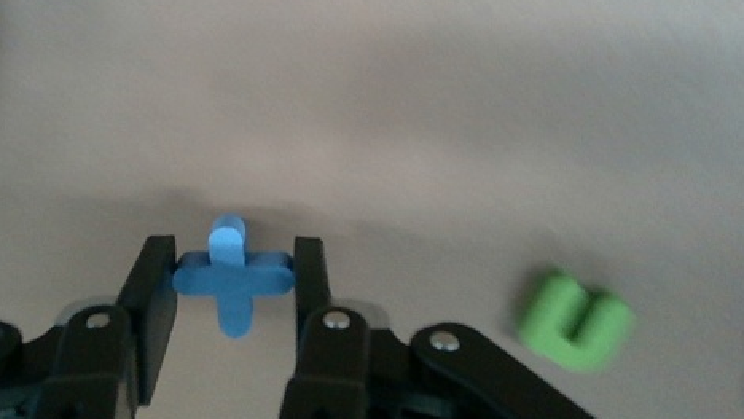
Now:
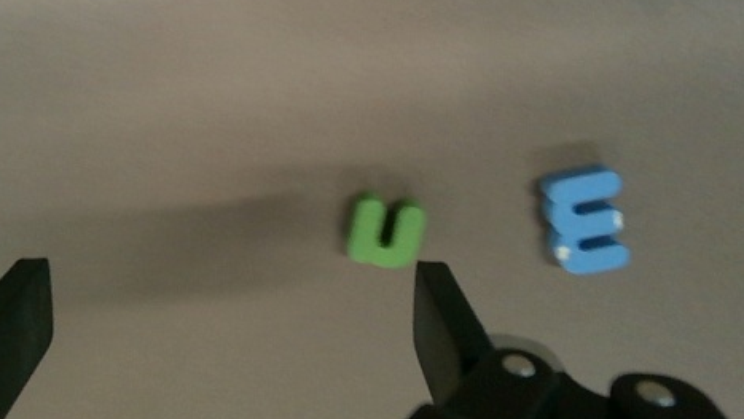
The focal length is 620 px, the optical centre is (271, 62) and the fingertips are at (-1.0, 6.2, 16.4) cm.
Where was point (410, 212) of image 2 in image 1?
[612, 306]
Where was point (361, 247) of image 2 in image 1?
[538, 335]
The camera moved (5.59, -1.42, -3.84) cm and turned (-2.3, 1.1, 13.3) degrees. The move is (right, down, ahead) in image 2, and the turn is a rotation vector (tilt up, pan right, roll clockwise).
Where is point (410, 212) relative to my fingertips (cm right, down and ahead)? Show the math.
Same point in image 1: (612, 306)
Lens distortion: small
Without the rotation = (612, 306) rotated by (2.3, -1.1, -13.3) degrees = (636, 194)
Shift in x = 636 - 410 = 226 px
Pixels from centre = 636 - 271 = 365 px
Depth = (focal length * move right - pixels from centre * move ahead) / shift = (620 * 5.59 - 365 * (-3.84)) / 226 = (3465.8 - (-1401.6)) / 226 = 4867.4 / 226 = 21.5 cm
Right of the camera = (x - centre x) * depth / focal length = (410 - 271) * 21.5 / 620 = 4.8 cm
Down from the camera = (y - centre y) * depth / focal length = (212 - 62) * 21.5 / 620 = 5.2 cm
Offset = (right, down, depth) - fingertips = (4.8, 5.2, 21.5) - (-1.0, 6.2, 16.4) = (5.8, -1.0, 5.1) cm
If I closed now, would that point be between the fingertips? no
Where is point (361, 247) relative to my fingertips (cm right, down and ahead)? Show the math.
Same point in image 1: (538, 335)
Lens distortion: small
Without the rotation = (538, 335) rotated by (2.3, -1.1, -13.3) degrees = (572, 238)
Shift in x = 572 - 361 = 211 px
Pixels from centre = 572 - 271 = 301 px
Depth = (focal length * move right - pixels from centre * move ahead) / shift = (620 * 5.59 - 301 * (-3.84)) / 211 = (3465.8 - (-1155.84)) / 211 = 4621.64 / 211 = 21.9 cm
Right of the camera = (x - centre x) * depth / focal length = (361 - 271) * 21.9 / 620 = 3.2 cm
Down from the camera = (y - centre y) * depth / focal length = (247 - 62) * 21.9 / 620 = 6.5 cm
Offset = (right, down, depth) - fingertips = (3.2, 6.5, 21.9) - (-1.0, 6.2, 16.4) = (4.2, 0.3, 5.5) cm
If I closed now, would that point be between the fingertips? no
